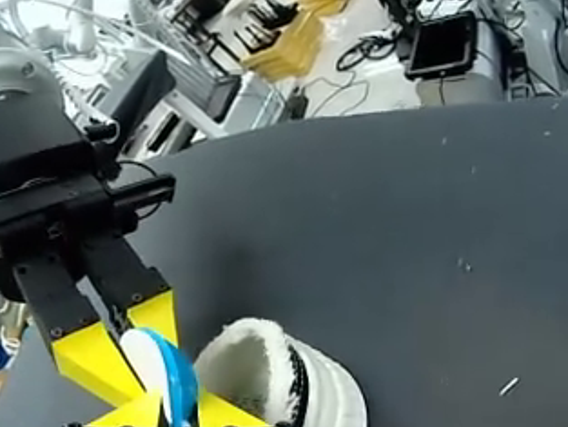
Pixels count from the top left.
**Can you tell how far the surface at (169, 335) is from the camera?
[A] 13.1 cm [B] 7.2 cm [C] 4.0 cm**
[A]

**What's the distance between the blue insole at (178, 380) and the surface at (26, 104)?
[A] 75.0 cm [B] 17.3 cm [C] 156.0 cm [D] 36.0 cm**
[B]

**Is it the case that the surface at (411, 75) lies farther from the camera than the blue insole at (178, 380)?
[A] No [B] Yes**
[B]

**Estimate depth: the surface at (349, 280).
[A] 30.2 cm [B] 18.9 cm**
[B]

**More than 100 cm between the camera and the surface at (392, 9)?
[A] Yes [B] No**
[A]

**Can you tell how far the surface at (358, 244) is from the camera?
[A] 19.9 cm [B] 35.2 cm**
[A]

